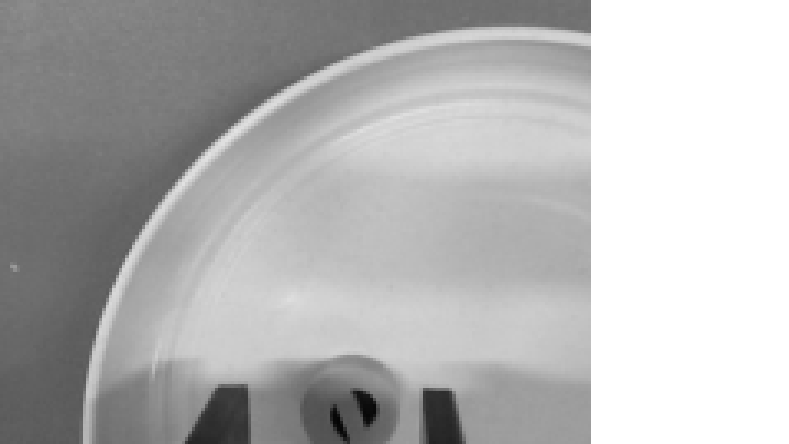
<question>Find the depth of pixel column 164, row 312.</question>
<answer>0.178 m</answer>
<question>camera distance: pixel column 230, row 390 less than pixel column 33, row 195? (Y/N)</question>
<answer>Y</answer>
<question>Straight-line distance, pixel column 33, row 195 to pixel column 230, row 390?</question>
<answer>0.076 m</answer>
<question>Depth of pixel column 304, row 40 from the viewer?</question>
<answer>0.179 m</answer>
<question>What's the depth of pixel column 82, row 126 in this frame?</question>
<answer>0.188 m</answer>
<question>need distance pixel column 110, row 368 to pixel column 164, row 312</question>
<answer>0.017 m</answer>
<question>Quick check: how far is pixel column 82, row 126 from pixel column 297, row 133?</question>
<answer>0.059 m</answer>
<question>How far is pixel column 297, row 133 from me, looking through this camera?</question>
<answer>0.167 m</answer>
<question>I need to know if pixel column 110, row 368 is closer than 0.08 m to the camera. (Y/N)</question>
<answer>N</answer>
